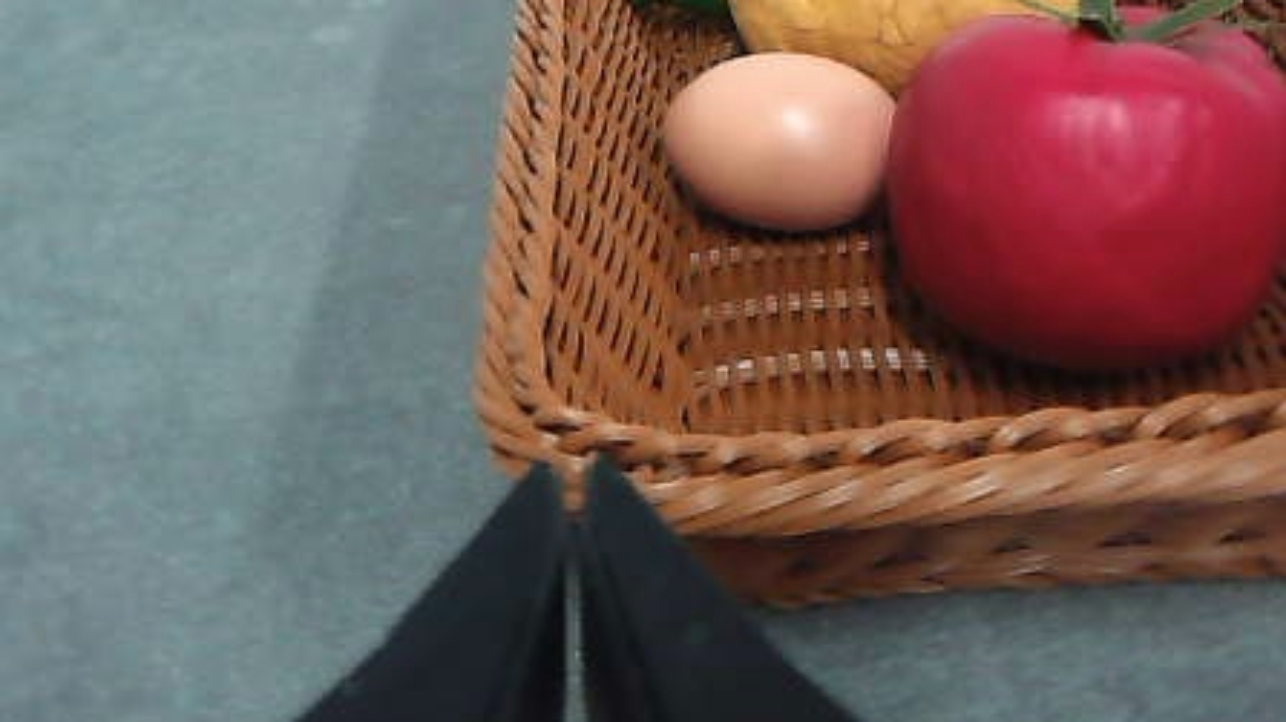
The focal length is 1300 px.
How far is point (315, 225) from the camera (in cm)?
37.6
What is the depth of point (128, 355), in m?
0.338
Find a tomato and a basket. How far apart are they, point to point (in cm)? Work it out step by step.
Tomato: at (1091, 191), depth ≈ 23.0 cm
Basket: at (835, 450), depth ≈ 19.5 cm
Difference in the image plane ≈ 6.5 cm
Depth difference = 23.0 − 19.5 = 3.5 cm
Distance = √(difference in the image plane² + depth difference²) = √(6.5² + 3.5²) = 7.4 cm
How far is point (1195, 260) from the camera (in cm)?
23.0
